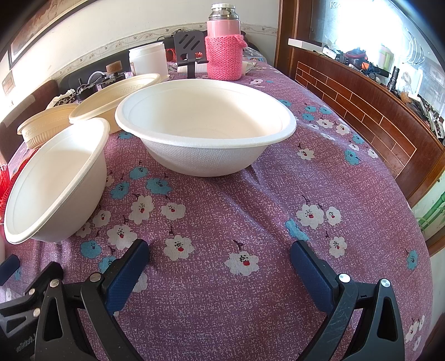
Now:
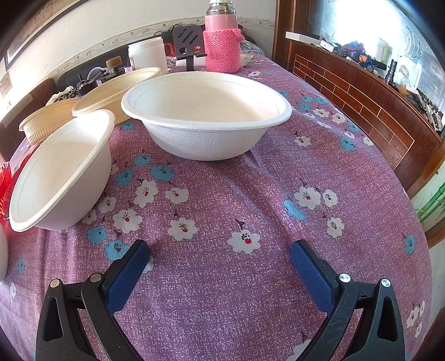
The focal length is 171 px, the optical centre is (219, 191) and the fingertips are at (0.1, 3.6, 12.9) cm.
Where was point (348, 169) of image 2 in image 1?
[352, 184]
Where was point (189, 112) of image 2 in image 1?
[187, 123]
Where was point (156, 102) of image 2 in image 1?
[153, 112]
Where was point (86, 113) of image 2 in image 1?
[83, 120]
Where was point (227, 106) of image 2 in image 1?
[227, 117]
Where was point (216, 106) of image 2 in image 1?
[215, 117]
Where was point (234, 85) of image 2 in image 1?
[235, 94]
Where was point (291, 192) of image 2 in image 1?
[293, 210]
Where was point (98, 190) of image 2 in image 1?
[93, 203]
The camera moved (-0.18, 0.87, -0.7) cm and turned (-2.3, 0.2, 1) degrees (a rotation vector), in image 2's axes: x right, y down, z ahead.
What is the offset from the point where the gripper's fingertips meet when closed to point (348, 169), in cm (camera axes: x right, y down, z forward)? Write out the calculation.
In image 1: (352, 184)
Lens distortion: too large to triangulate
Depth by eye: about 15.1 cm
Right of the camera: about 14.4 cm
Down from the camera: about -2.5 cm
From the fingertips = (right, down, depth) - fingertips = (14.4, -2.5, 15.1) - (0.1, 3.6, 12.9) = (14.3, -6.1, 2.2) cm
Between the fingers? no
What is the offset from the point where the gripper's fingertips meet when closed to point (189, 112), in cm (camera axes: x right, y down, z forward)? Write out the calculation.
In image 1: (187, 123)
Lens distortion: small
Without the rotation = (187, 123) rotated by (2.3, -0.2, -1) degrees = (185, 115)
Disparity in x = 185 - 189 = -4 px, too small to triangulate
Depth by eye: about 18.4 cm
Right of the camera: about -3.6 cm
Down from the camera: about -9.4 cm
From the fingertips = (right, down, depth) - fingertips = (-3.6, -9.4, 18.4) - (0.1, 3.6, 12.9) = (-3.7, -13.0, 5.5) cm
Between the fingers? no
